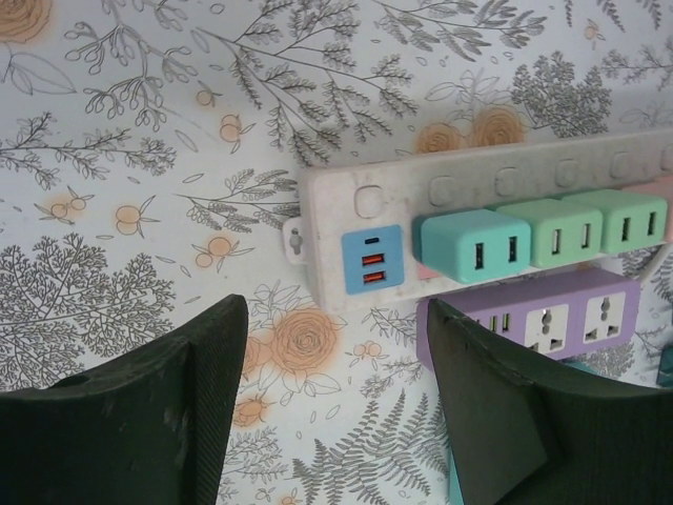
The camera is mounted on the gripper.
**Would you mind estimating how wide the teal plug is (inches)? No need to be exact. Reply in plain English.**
The teal plug is roughly 2in across.

